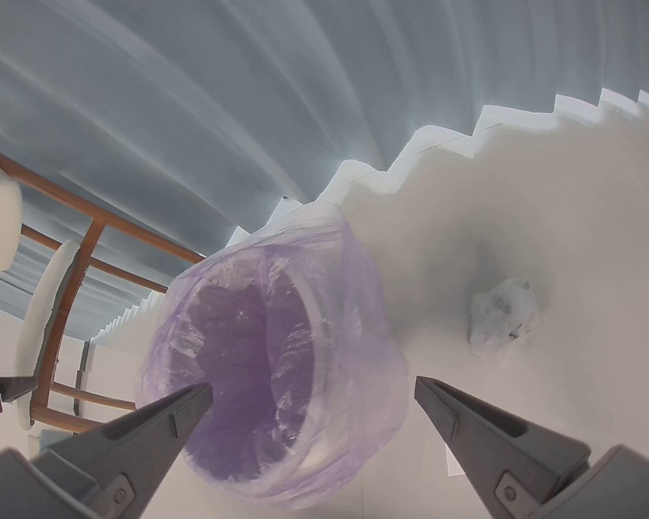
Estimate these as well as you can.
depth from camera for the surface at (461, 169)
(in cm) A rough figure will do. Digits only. 42
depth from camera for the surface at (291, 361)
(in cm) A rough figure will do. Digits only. 14
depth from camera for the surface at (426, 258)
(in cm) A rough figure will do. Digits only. 38
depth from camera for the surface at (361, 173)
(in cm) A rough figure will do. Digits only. 56
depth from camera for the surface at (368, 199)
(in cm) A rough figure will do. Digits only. 51
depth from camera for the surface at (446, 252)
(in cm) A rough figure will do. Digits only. 36
